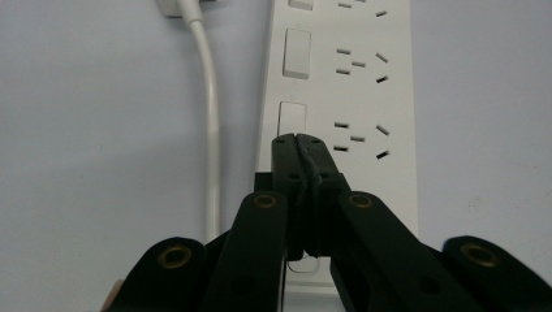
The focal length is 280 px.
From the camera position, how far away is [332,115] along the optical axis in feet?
0.48

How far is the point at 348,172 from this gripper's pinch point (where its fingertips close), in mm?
39

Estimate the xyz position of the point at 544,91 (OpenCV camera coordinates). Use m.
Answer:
(0.190, -0.045, 0.197)

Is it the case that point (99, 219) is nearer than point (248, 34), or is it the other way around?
point (99, 219)

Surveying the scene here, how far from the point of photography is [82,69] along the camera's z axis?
156mm

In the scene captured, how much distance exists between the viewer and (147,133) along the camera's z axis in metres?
0.15

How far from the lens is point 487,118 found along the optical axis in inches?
7.35

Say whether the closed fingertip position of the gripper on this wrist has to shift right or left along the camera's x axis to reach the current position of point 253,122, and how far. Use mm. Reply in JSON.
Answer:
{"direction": "left", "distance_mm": 23}

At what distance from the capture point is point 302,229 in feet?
0.27

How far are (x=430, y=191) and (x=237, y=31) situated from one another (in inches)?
6.10

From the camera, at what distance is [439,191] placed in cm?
17.0

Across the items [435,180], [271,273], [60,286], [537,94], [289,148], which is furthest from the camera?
[537,94]

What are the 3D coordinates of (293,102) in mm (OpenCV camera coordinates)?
(10, -28, 145)

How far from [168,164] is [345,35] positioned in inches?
4.84

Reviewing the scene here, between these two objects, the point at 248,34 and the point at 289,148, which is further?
the point at 248,34

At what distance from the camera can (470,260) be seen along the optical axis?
58 mm

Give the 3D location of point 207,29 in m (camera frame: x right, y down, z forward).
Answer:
(-0.042, -0.079, 0.175)

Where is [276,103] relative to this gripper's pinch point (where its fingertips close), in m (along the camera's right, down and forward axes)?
(-0.010, -0.033, 0.032)

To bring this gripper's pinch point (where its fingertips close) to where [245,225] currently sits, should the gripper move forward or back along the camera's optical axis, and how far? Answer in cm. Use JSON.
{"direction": "back", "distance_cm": 4.8}

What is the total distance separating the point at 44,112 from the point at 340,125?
0.513 feet

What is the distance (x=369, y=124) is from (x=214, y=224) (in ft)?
0.31

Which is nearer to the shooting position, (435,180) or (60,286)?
(60,286)

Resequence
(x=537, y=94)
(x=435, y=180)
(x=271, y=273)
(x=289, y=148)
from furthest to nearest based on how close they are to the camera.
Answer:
(x=537, y=94)
(x=435, y=180)
(x=289, y=148)
(x=271, y=273)

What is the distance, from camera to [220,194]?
15.2 cm

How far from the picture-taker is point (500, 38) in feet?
0.67

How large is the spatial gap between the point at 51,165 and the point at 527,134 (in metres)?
0.29

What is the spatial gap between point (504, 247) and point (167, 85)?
22.4 centimetres
